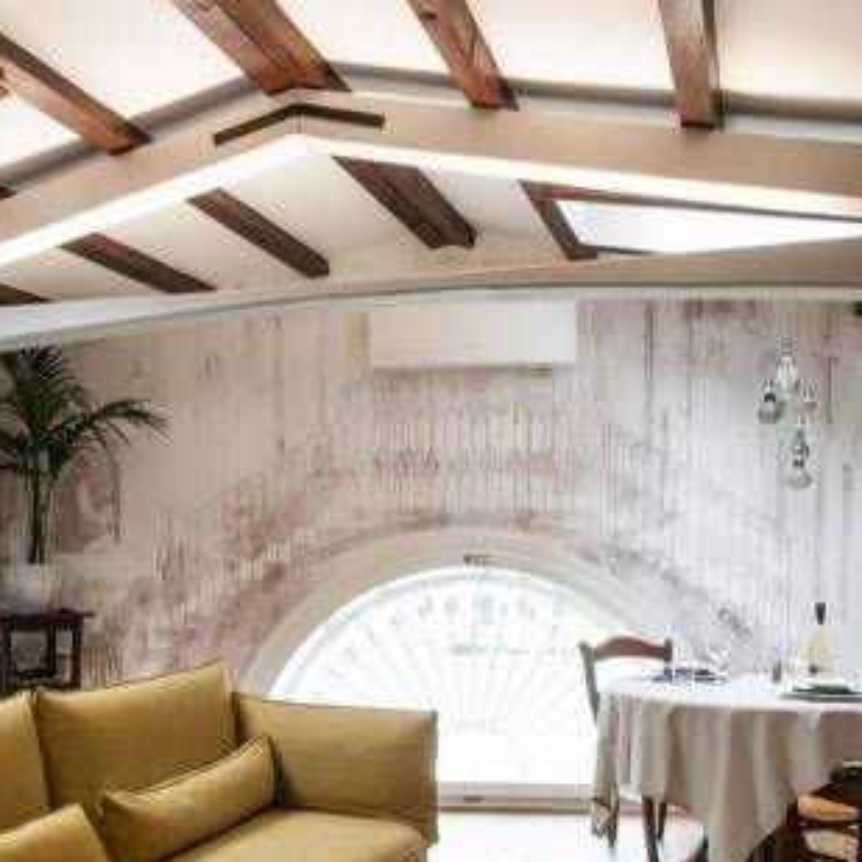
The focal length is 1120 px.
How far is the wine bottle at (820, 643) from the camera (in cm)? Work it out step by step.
Edges: (816, 601), (819, 675)
Real span ≈ 28.8 cm
Span in the image = √((819 − 816)² + (675 − 601)²) = 74 px
Depth = focal length × real span / span in the image = 1120 × 28.8 / 74 = 435.9 cm
